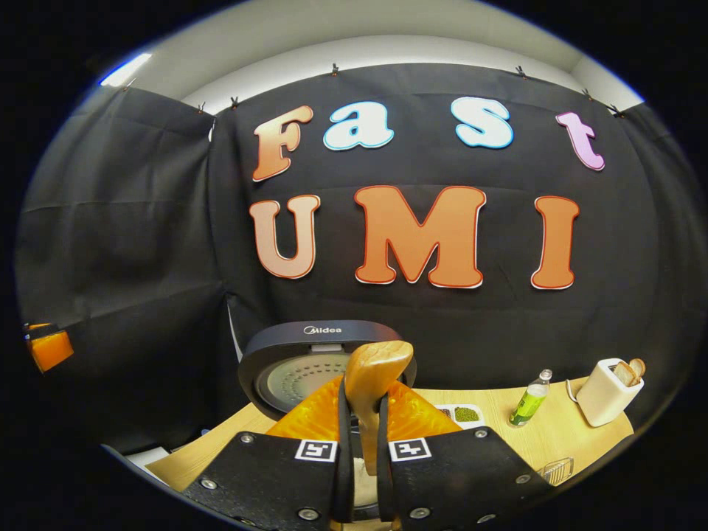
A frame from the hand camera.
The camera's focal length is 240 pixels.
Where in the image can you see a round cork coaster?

no round cork coaster in this image

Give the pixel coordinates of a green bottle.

<529, 402>

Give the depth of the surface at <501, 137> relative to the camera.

19.8 inches

